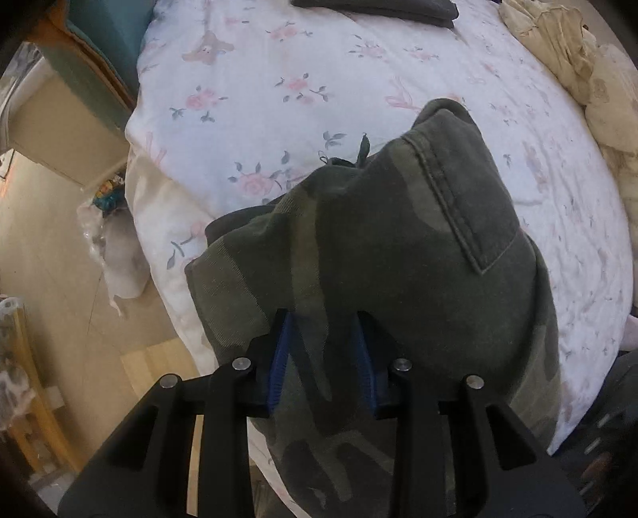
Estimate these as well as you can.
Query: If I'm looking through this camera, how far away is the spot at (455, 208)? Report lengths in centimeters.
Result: 9.2
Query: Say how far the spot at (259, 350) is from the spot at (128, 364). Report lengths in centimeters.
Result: 60.3
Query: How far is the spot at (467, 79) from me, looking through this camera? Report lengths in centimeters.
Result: 22.0
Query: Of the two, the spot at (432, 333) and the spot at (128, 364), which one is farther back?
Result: spot at (128, 364)
